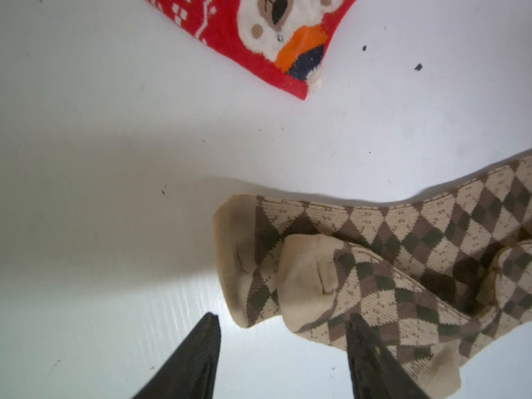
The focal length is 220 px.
**Question:** Along the gripper's axis, how far is the bent diamond sock at (274, 35) ahead of the jaws?
**Answer:** 9.3 cm

**Question:** Which side of the fingers is the bent diamond sock at (274, 35) on, and how far over?
**Answer:** Left 0.5 cm

**Question:** Need the vertical delta between the gripper's pointing axis and the bent diamond sock at (274, 35) in gripper coordinates.
**Answer:** Up 10.8 cm

